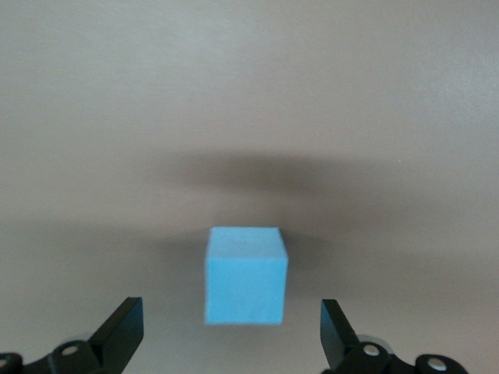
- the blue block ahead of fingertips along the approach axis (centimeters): 4
